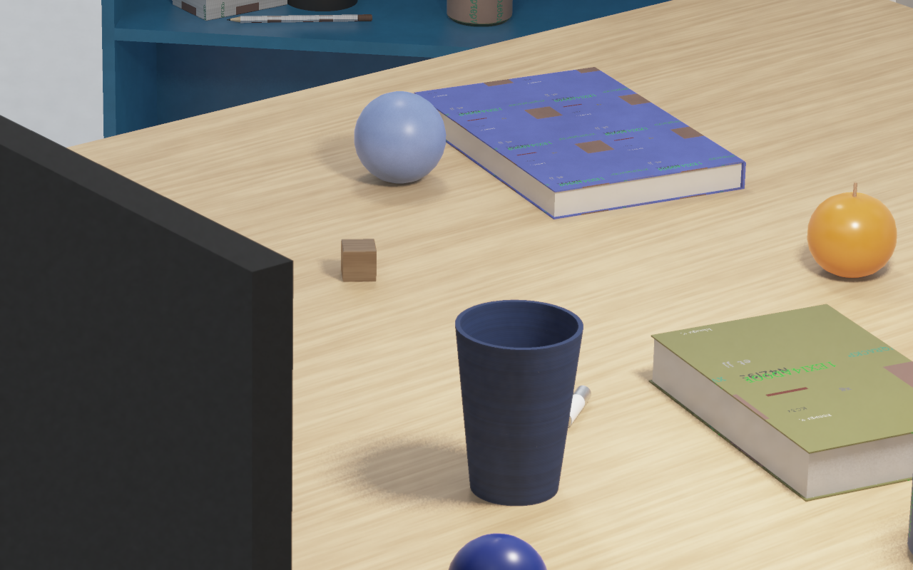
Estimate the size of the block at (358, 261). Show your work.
Physical size ≈ 2.9 cm
Endpoints: (358, 239), (358, 281)
Apparent size = 281 - 239 = 42 px
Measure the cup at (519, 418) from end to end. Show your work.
Physical size ≈ 12.3 cm
Endpoints: (519, 300), (519, 506)
Apparent size = 506 - 300 = 206 px
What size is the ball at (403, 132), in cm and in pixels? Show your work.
Physical size ≈ 6.6 cm
Endpoints: (367, 169), (432, 104)
Apparent size = √((432 - 367)² + (169 - 104)²) = 92 px
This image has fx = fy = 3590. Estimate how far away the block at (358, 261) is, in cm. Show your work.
Distance from the camera = focal length × physical size / apparent size = 3590 × 2.9 / 42 = 247.9 cm
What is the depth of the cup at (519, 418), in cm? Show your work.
Distance from the camera = focal length × physical size / apparent size = 3590 × 12.3 / 206 = 214.4 cm
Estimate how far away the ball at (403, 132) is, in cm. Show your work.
Distance from the camera = focal length × physical size / apparent size = 3590 × 6.6 / 92 = 257.5 cm
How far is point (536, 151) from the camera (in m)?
2.61
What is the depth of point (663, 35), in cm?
293.6
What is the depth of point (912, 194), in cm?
260.8
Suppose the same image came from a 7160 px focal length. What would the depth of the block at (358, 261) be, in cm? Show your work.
Distance from the camera = focal length × physical size / apparent size = 7160 × 2.9 / 42 = 494.4 cm
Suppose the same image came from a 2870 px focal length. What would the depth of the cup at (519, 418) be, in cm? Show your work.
Distance from the camera = focal length × physical size / apparent size = 2870 × 12.3 / 206 = 171.4 cm
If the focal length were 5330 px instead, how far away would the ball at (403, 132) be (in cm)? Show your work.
Distance from the camera = focal length × physical size / apparent size = 5330 × 6.6 / 92 = 382.4 cm
